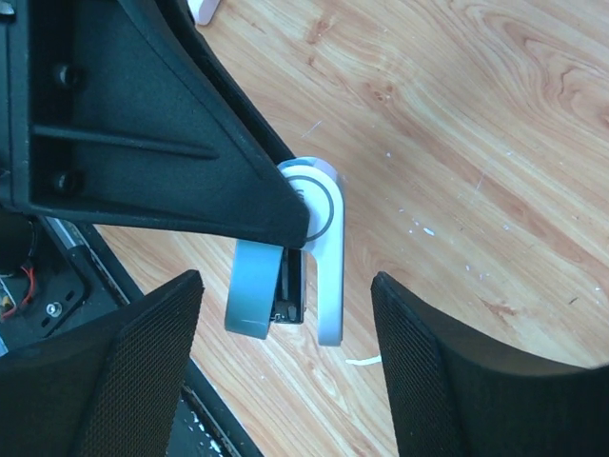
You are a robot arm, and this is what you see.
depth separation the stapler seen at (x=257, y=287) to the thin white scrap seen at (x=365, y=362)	171 mm.
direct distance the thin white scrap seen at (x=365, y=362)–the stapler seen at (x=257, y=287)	199 mm.
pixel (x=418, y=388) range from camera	91 mm.
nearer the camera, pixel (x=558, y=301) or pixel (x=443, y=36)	Pixel (x=558, y=301).
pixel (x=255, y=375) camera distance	328 mm.
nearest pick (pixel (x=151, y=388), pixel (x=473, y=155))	Pixel (x=151, y=388).
